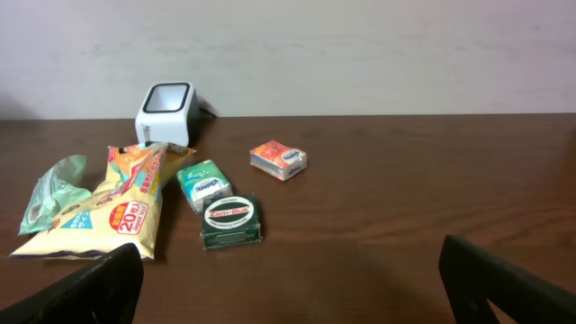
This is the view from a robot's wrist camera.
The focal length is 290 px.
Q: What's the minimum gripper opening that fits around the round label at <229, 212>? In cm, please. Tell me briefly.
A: About 5.4 cm, judging by the image.
